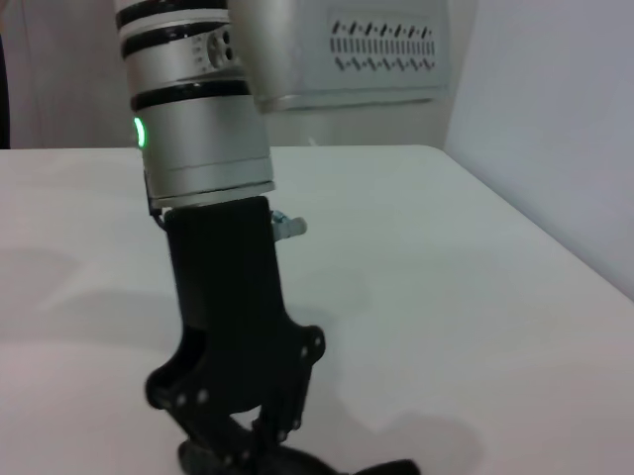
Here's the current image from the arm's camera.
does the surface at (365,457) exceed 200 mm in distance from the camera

Yep.

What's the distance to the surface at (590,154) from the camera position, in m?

0.592 m.

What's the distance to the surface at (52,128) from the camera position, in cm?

141.0 cm.

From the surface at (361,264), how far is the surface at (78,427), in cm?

27.4 cm.

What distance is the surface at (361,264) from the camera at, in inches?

21.4 in.

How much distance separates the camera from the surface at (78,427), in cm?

35.3 cm.

